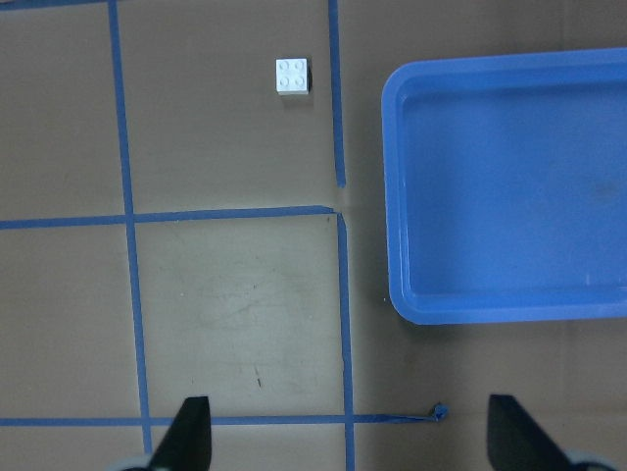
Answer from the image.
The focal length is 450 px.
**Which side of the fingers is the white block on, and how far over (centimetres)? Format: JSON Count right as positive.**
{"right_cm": -4.0}

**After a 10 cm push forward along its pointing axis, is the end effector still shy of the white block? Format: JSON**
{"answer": true}

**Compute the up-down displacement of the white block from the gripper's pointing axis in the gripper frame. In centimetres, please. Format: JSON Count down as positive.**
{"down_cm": -18.8}

